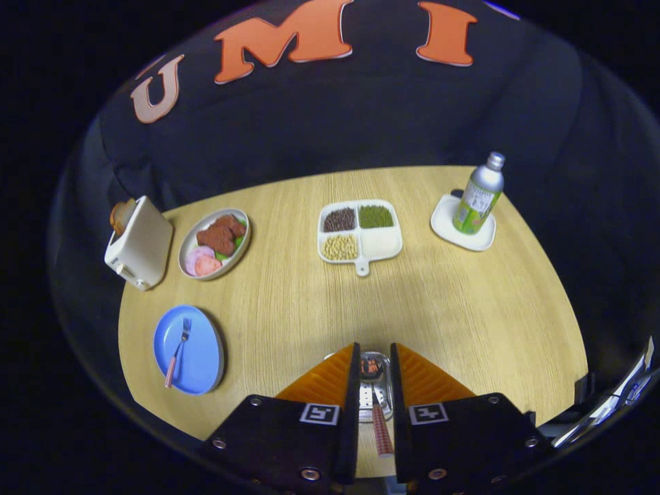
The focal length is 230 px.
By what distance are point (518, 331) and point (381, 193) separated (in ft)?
1.462

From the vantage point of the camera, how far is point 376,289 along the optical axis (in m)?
0.355

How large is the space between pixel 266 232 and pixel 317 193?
170mm

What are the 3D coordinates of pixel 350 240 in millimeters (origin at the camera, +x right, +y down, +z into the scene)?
(37, -16, 419)

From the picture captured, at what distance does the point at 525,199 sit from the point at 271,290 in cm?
97.2

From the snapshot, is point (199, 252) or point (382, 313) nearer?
point (382, 313)

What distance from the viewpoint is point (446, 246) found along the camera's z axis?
381 millimetres

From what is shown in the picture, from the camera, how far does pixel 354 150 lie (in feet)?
1.929

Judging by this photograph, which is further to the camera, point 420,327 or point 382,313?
point 382,313

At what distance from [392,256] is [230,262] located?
0.315 meters

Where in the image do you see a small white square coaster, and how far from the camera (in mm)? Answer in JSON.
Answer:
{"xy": [480, 241], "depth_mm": 364}

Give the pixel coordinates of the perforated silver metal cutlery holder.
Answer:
(366, 394)

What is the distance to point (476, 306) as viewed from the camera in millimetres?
295

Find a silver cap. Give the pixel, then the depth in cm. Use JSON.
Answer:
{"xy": [496, 161], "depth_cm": 23.6}

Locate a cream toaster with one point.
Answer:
(139, 244)

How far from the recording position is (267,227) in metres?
0.506

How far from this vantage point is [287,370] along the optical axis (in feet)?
0.968

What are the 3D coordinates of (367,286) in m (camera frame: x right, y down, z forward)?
(0.061, 0.074, 0.363)

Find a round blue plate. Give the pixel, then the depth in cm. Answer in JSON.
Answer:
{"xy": [202, 357], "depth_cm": 31.8}

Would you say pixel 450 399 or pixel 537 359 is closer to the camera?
pixel 450 399

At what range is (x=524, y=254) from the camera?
331mm

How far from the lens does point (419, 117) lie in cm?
47.2
